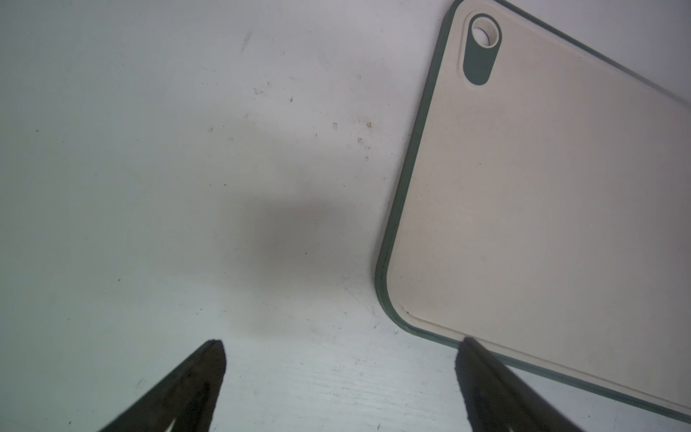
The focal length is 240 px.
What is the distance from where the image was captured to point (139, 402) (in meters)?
0.064

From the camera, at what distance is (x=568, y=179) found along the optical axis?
0.212 meters

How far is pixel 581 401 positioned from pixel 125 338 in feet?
1.096

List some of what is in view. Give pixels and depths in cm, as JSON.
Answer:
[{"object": "table", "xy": [149, 187], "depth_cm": 15.8}]

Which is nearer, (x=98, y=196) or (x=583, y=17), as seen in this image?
(x=98, y=196)

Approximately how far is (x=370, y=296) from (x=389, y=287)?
1.5cm

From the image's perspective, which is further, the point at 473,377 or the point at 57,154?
the point at 57,154

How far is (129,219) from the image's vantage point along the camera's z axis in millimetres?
154

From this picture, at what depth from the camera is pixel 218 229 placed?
16.2 centimetres

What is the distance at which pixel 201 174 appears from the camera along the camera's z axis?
0.540 feet

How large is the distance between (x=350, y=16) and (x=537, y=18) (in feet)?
0.625

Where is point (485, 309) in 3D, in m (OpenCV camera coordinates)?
(0.109, 0.069, 0.185)

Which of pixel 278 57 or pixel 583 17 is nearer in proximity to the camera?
pixel 278 57

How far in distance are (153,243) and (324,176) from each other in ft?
0.391

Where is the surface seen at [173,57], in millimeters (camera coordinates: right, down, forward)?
(-120, -103, 170)

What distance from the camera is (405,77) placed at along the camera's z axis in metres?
0.201

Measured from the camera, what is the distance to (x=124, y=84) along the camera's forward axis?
16.3cm

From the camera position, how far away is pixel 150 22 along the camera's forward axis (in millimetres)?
170
